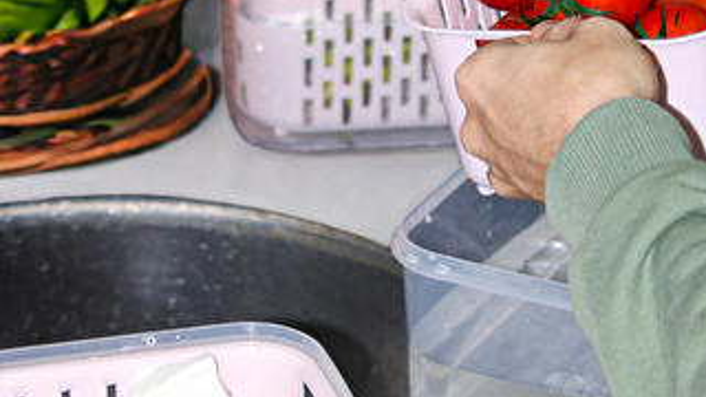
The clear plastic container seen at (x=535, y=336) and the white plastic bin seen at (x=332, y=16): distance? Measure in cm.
~33 centimeters

